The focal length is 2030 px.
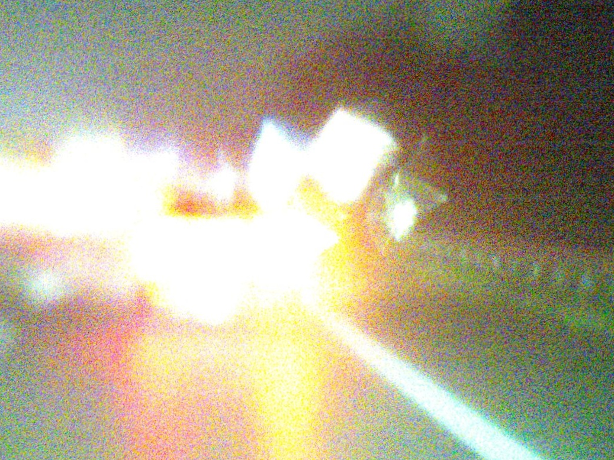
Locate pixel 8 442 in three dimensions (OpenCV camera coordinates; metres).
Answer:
(-1.82, 1.29, 12.29)

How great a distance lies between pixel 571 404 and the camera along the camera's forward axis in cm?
1451

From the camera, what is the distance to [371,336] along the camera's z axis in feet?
68.0

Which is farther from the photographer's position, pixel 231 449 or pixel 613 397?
pixel 613 397

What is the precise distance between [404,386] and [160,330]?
430 centimetres

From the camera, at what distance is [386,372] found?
17497 mm

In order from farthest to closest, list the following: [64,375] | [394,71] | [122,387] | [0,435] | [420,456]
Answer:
[394,71]
[64,375]
[122,387]
[0,435]
[420,456]

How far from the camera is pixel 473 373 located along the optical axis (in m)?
17.1

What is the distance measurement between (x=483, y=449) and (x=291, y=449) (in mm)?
1166

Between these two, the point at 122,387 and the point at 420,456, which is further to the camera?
the point at 122,387

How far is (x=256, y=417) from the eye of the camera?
13304 mm

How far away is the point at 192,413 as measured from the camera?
13581 mm

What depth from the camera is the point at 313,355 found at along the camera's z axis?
65.5ft

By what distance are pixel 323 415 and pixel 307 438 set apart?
3.75 feet

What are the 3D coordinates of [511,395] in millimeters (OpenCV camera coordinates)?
(1507, 1221, 15107)

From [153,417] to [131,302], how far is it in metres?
6.39

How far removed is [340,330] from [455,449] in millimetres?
8131

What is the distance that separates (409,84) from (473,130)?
2.54 metres

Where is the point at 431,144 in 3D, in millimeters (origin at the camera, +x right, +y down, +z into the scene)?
(4035, -2764, 66363)

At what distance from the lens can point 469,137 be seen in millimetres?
66210

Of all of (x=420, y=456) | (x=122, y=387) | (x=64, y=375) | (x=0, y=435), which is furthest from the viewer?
(x=64, y=375)

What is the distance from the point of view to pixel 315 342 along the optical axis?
65.5 feet

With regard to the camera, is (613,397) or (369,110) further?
(369,110)
